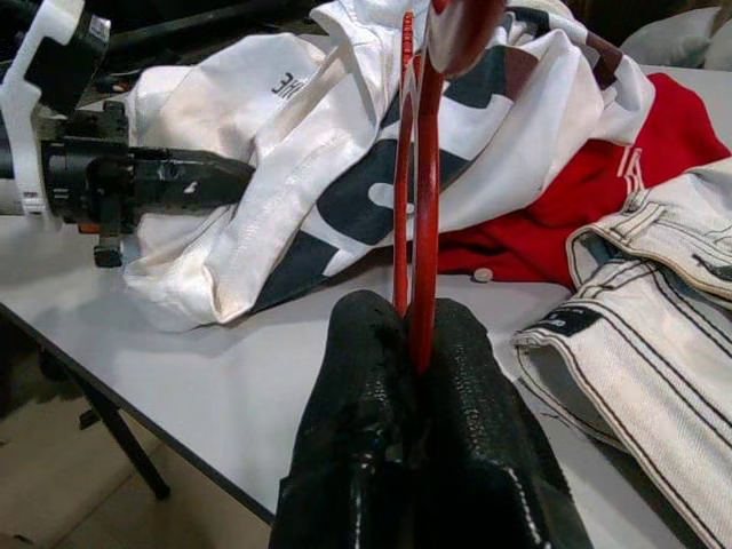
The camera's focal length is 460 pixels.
Could you estimate how far the spot at (575, 248) is from the camera in centimetres?
25.9 centimeters
Can you estimate how far the spot at (264, 191) is from the spot at (164, 519) in centimetres?
84.9 centimeters
Check: the spot at (164, 519) nearer than 60 centimeters to camera? (Y/N)
N
Is the spot at (619, 149) set back farther from the camera than the spot at (384, 383)? (Y/N)
Y
10 centimeters — is the spot at (264, 191) closer than that to the camera? (Y/N)
N
Is the spot at (291, 348) out past 16 centimeters from the camera? (Y/N)
Y
Estimate depth: the spot at (702, 468). Report lengths in centimetres.
15.6 centimeters
